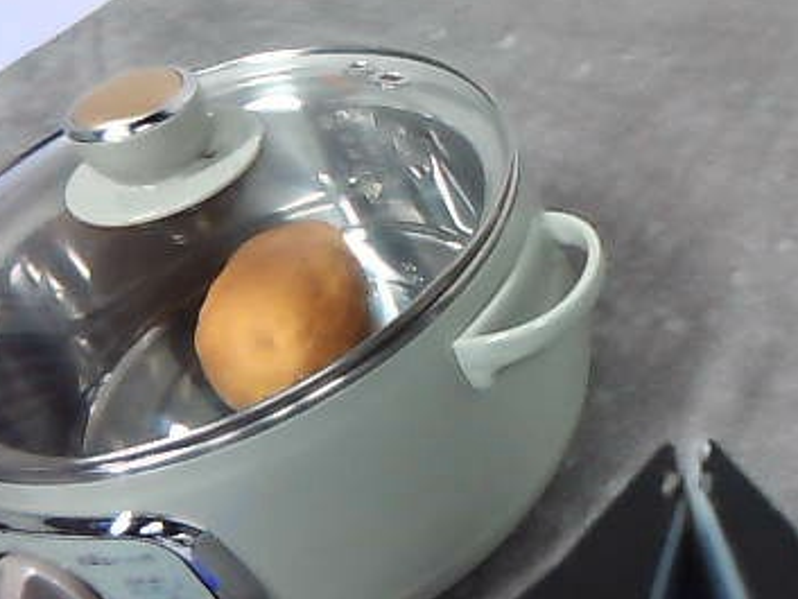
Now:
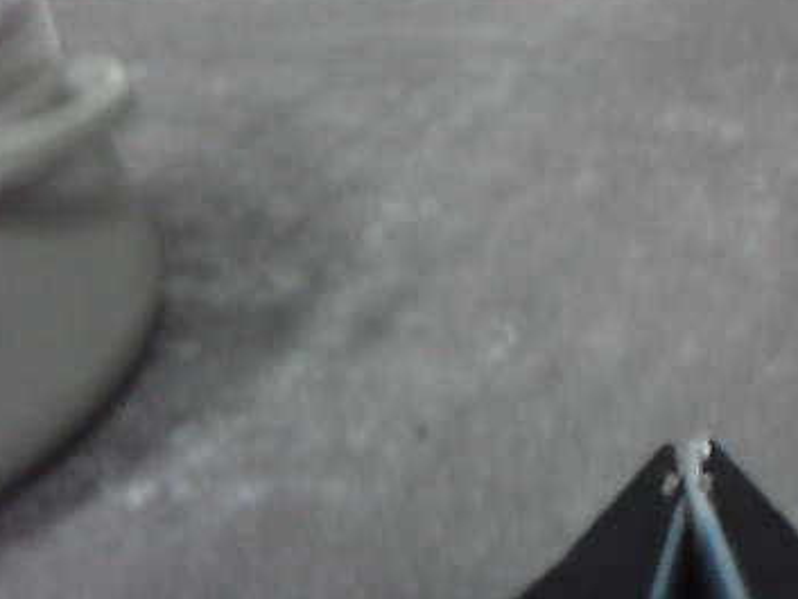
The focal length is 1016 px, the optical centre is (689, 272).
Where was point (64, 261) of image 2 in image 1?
[547, 380]
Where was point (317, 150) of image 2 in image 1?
[679, 163]
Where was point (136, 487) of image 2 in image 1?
hidden
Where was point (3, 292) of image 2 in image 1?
[513, 419]
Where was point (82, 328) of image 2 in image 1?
[554, 422]
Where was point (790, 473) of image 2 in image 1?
out of view
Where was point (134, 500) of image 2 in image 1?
hidden
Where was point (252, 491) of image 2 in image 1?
hidden
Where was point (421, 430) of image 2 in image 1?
out of view
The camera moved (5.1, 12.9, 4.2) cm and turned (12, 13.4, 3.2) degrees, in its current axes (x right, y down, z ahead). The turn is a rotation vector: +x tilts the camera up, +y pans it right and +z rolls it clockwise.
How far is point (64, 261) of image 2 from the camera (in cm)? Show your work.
In image 1: (547, 380)
Lens distortion: small
Corrected for the turn = (547, 380) rotated by (-12, -13.4, -3.2) degrees = (291, 635)
Shift in y = 635 − 261 = 374 px
Pixels from centre = 635 − 272 = 363 px
Depth = (focal length × move down − pixels from centre × move ahead) / shift = (1016 × 12.9 − 363 × 4.2) / 374 = (13106.4 − 1524.6) / 374 = 11581.8 / 374 = 31.0 cm
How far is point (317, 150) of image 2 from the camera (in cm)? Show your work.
In image 1: (679, 163)
Lens distortion: small
Corrected for the turn = (679, 163) rotated by (-12, -13.4, -3.2) degrees = (435, 385)
Shift in y = 385 − 150 = 235 px
Pixels from centre = 385 − 272 = 113 px
Depth = (focal length × move down − pixels from centre × move ahead) / shift = (1016 × 12.9 − 113 × 4.2) / 235 = (13106.4 − 474.6) / 235 = 12631.8 / 235 = 53.8 cm
